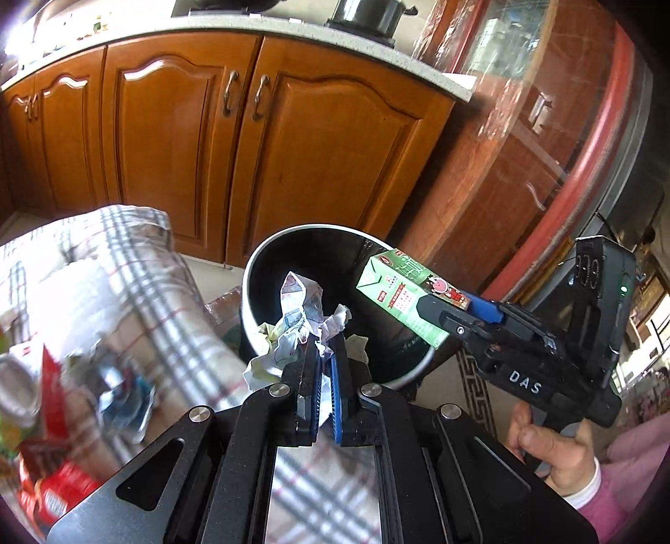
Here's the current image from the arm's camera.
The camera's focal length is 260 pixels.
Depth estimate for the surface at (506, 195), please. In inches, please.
Measured from the camera, the surface at (506, 195) is 17.3 inches away.
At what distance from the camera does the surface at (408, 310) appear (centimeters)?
Measured from the camera, the surface at (408, 310) is 18.1 centimeters away.
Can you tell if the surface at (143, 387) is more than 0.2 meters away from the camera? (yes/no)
No
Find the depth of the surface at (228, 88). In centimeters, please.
Along the camera's viewing axis, the surface at (228, 88) is 41.8 centimeters out.
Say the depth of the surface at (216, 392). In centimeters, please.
The surface at (216, 392) lies at roughly 15.8 centimeters from the camera.
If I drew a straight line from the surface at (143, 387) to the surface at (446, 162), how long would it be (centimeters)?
Between the surface at (143, 387) and the surface at (446, 162), the distance is 74.3 centimeters.
